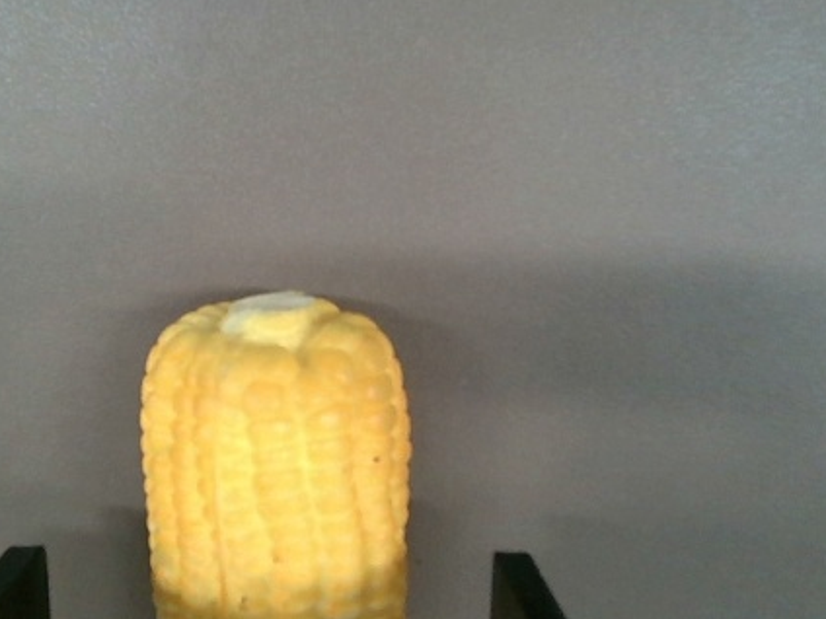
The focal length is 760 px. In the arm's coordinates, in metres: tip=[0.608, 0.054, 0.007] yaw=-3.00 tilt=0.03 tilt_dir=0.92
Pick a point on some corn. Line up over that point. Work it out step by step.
Corn: pixel (277, 524)
Spot straight below the gripper: (276, 569)
Error right in the image ≈ 0.003 m
Error up in the image ≈ 0.027 m
Image right, in the arm's axes = (cos(yaw), sin(yaw)) = (cos(-3.00), sin(-3.00)) = (-0.990, -0.141)
Image up, in the arm's axes = (-sin(yaw), cos(yaw)) = (0.141, -0.990)
Move = error right * image right + error up * image up = 0.003 * (-0.990, -0.141) + 0.027 * (0.141, -0.990) = (0.001, -0.027) m
New position = tip + move = (0.608, 0.054) + (0.001, -0.027) = (0.609, 0.027) m
Distance to move = sqrt(0.001^2 + (-0.027)^2) = 0.027 m
Lined up before moving (within 0.02 m)? 0.027 >= 0.02, so no
